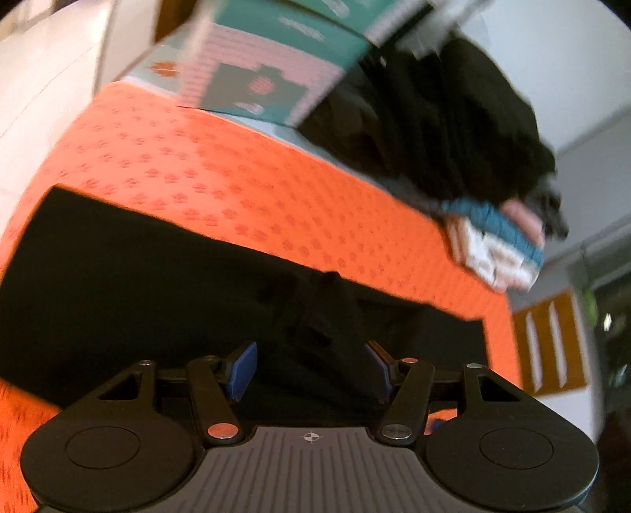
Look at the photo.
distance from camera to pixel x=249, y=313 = 8.0 inches
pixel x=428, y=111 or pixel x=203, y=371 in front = pixel x=203, y=371
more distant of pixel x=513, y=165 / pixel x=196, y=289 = pixel x=513, y=165
